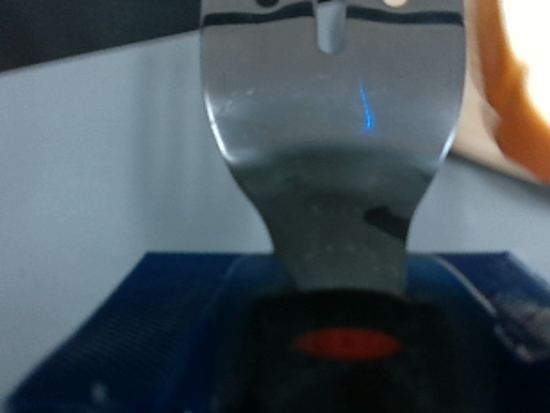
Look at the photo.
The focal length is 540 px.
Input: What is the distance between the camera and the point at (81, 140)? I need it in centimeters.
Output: 20.2
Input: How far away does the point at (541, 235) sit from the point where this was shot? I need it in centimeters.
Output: 18.9
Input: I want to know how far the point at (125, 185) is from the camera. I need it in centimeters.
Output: 19.4
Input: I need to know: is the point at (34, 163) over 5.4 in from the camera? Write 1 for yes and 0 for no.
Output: 1
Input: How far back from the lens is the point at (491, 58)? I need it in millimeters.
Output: 182
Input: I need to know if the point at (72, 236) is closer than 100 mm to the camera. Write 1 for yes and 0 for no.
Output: 0
